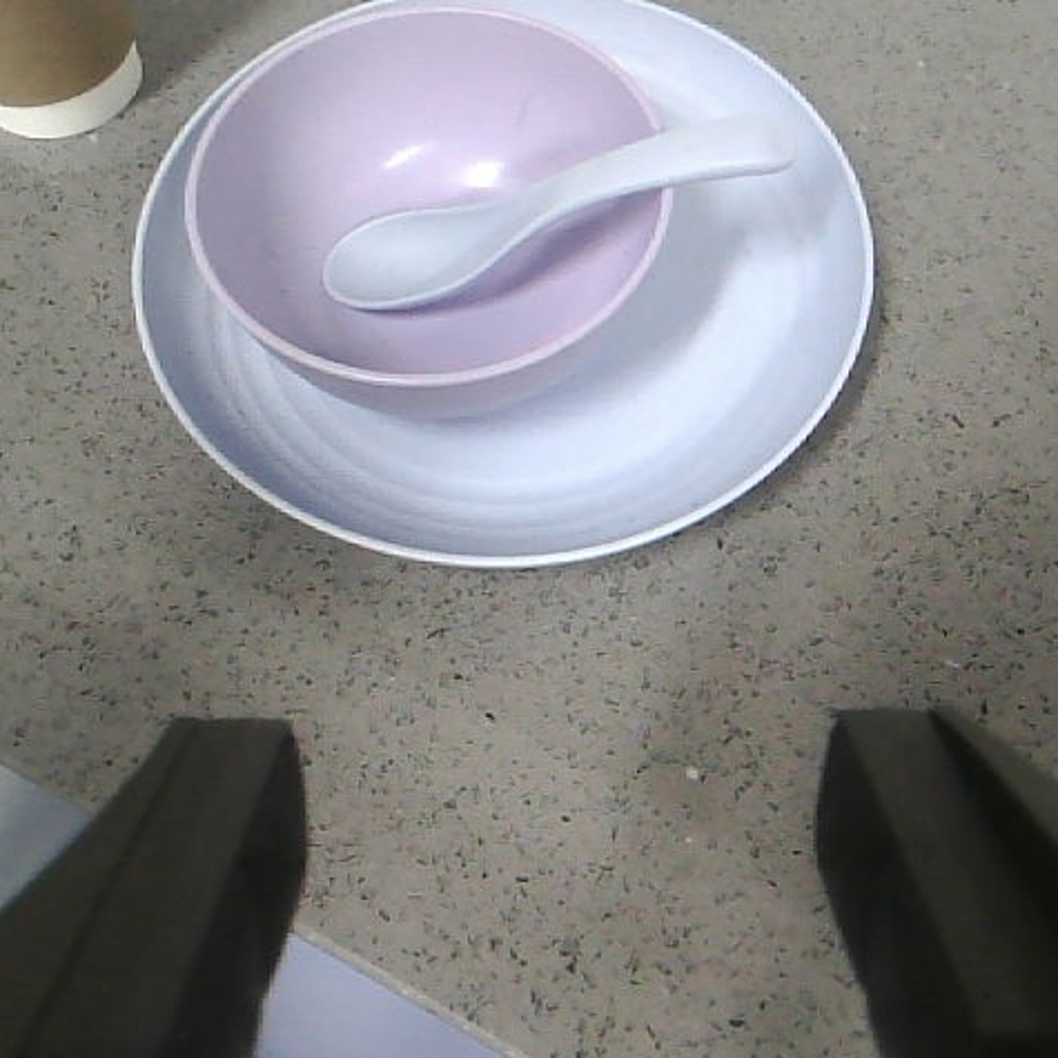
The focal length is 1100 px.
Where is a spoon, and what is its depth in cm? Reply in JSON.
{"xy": [410, 257], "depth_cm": 35.6}
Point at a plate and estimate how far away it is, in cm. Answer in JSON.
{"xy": [727, 357], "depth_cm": 34.6}
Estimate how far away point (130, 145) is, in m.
0.40
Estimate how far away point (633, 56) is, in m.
0.39
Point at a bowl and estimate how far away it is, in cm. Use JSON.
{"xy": [379, 112], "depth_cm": 35.4}
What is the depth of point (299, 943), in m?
0.28
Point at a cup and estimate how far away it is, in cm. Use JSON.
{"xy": [47, 67], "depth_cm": 37.3}
